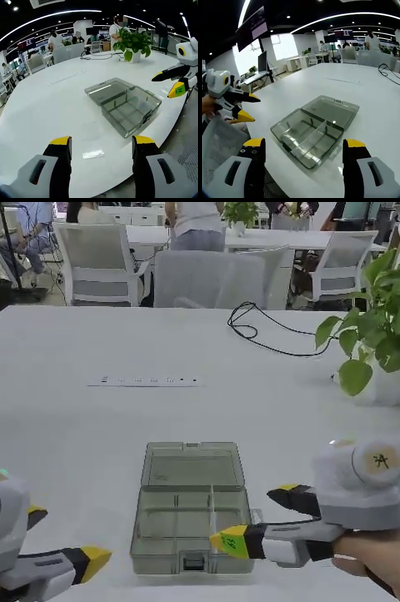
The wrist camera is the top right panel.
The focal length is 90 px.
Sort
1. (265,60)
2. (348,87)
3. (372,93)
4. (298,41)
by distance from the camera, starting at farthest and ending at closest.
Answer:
(298,41) → (265,60) → (348,87) → (372,93)

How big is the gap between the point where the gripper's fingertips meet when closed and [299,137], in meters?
0.12

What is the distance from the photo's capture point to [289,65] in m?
4.64

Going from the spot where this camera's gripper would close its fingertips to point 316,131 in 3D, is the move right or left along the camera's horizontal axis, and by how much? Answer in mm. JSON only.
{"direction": "right", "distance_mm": 26}

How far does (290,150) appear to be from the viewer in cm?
16.2

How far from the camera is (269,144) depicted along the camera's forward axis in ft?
0.75

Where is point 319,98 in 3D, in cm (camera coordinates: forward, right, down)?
(33.7, 7.3, -0.4)

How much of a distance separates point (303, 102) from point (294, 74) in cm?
61.8

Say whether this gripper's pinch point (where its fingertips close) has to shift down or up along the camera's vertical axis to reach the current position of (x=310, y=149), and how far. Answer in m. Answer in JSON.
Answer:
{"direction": "down", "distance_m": 0.061}

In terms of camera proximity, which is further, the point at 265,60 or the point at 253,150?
the point at 265,60

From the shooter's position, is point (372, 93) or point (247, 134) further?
point (372, 93)

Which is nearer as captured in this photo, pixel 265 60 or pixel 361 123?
pixel 361 123

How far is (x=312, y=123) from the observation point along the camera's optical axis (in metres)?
0.26

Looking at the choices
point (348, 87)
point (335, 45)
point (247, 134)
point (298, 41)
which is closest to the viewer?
point (247, 134)

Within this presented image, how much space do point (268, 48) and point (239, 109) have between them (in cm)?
526.0

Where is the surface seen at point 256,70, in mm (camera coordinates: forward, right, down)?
(3011, -1780, -1139)

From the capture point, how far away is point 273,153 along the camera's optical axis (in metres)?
0.20

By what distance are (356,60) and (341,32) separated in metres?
1.25

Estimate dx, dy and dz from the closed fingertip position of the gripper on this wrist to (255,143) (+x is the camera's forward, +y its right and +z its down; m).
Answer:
(-0.004, -0.086, 0.009)

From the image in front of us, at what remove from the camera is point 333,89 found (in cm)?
43.2

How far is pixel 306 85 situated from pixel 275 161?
0.47 metres

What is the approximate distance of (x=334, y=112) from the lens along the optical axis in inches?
9.93

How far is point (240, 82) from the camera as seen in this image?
212.0 centimetres

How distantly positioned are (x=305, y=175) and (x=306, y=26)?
19.931ft

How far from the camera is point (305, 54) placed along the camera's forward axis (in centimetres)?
387.0

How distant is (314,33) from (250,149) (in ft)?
24.03

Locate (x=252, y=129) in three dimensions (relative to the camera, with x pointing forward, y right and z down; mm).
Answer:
(305, -199, 123)
